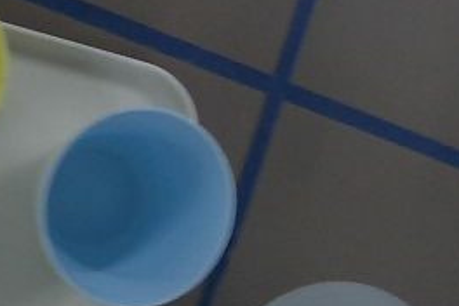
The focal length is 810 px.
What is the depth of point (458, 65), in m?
0.456
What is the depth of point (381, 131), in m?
0.439
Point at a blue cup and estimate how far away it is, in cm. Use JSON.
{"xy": [138, 197], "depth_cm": 37.9}
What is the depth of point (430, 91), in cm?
45.0
